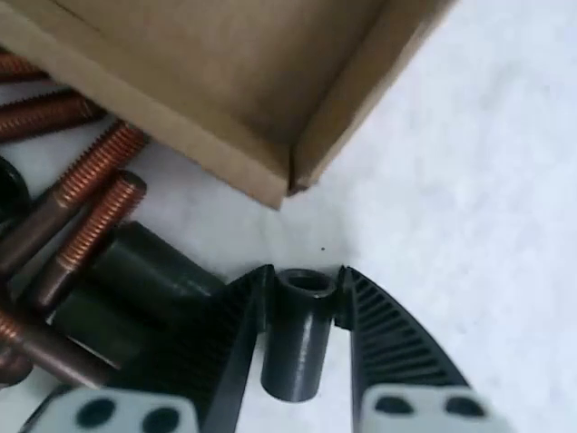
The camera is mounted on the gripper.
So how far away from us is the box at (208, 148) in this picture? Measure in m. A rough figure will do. It's 0.07 m away.
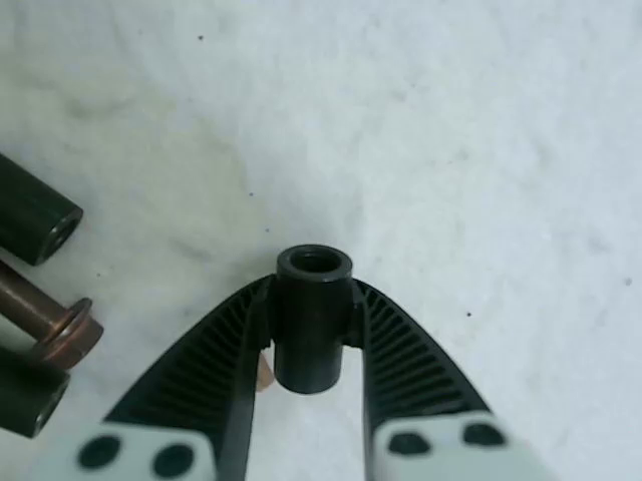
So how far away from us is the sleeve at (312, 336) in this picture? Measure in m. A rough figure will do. It's 0.12 m away.
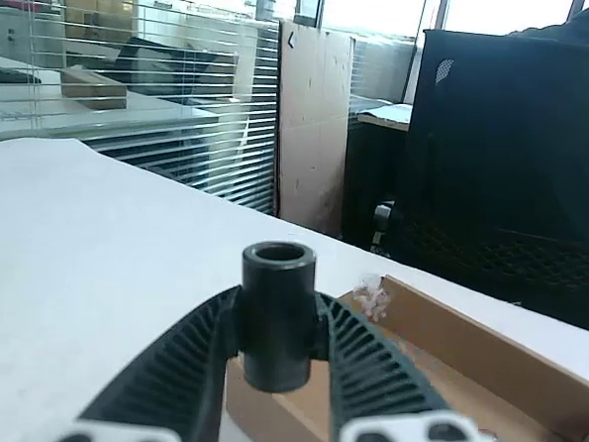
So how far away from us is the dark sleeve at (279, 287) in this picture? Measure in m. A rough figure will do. It's 0.11 m away.
